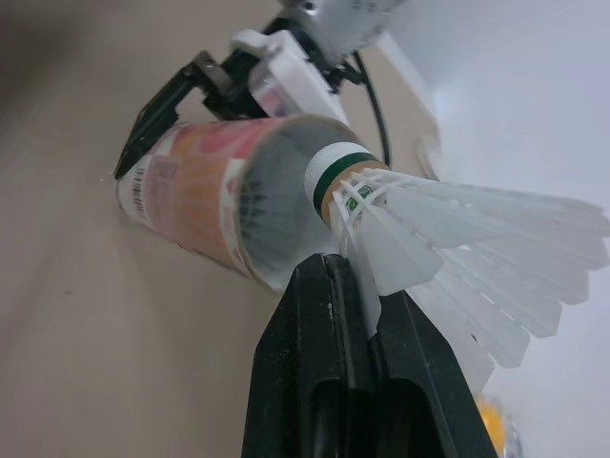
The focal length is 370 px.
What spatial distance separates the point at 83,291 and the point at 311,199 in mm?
165

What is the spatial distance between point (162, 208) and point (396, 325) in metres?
0.139

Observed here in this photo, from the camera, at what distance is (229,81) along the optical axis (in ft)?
0.663

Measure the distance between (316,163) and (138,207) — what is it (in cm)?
12.7

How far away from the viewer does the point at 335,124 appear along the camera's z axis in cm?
12.7

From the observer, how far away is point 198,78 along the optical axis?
0.200 meters

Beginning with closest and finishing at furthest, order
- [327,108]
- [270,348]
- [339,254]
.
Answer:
[270,348]
[339,254]
[327,108]

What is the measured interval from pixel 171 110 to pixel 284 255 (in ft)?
0.367

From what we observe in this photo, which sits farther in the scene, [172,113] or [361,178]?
[172,113]

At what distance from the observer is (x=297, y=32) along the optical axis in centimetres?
21.1

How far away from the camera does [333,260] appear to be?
0.253 feet

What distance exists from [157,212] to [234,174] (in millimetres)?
77

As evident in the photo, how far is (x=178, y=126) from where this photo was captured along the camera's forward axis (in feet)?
0.642

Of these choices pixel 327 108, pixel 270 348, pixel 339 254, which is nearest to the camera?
pixel 270 348

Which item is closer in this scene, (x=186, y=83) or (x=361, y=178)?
(x=361, y=178)

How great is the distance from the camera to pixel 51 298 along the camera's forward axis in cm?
19.9

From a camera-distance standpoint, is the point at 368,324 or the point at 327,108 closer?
the point at 368,324

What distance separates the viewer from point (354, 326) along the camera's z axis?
0.212 ft

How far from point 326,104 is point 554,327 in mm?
133

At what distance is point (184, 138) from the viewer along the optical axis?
0.566ft

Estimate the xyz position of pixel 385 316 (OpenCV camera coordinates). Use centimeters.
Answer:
(1.4, 1.5, 6.5)

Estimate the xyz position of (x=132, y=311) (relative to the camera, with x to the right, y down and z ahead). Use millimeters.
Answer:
(-107, 50, 227)

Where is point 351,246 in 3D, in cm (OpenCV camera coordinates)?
(1.0, 0.4, 8.3)
